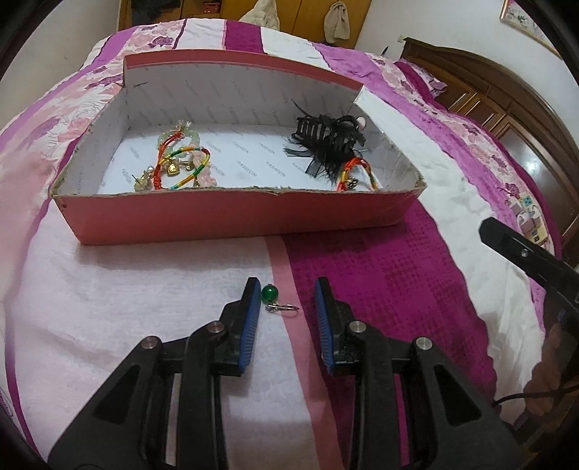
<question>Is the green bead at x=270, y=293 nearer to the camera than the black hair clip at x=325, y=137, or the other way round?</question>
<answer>green bead</answer>
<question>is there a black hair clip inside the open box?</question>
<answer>yes, there's a black hair clip in it.</answer>
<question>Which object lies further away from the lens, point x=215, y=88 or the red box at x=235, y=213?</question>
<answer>point x=215, y=88</answer>
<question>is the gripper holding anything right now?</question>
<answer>it doesn't look like it's gripping anything firmly, but a small green-topped piece sits between its fingers.</answer>
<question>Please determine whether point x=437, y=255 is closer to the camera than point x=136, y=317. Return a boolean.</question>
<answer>false</answer>
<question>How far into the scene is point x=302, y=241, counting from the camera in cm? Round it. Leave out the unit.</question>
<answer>15</answer>
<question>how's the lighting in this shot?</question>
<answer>it's bright enough to see everything clearly.</answer>
